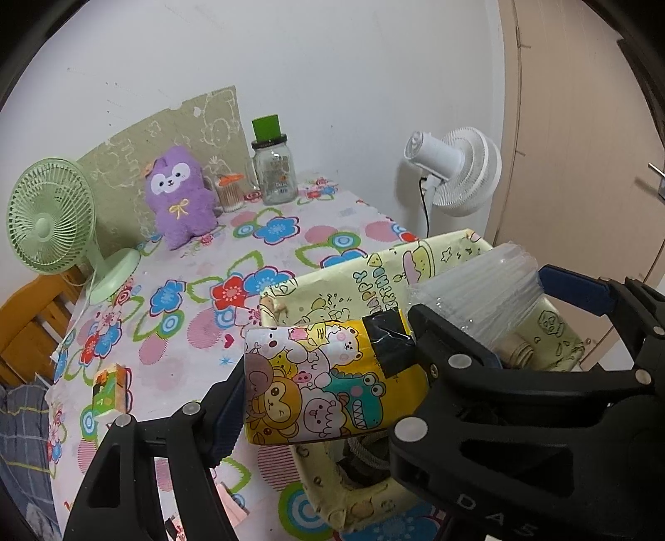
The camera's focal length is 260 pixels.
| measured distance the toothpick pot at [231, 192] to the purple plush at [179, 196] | 12cm |
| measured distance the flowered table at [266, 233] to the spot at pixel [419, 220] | 71cm |
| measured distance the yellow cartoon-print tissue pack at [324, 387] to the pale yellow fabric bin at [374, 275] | 12cm |
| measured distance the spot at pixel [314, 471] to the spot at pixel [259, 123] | 51cm |
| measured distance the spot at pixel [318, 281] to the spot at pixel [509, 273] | 13cm |
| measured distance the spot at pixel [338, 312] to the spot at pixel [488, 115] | 111cm |
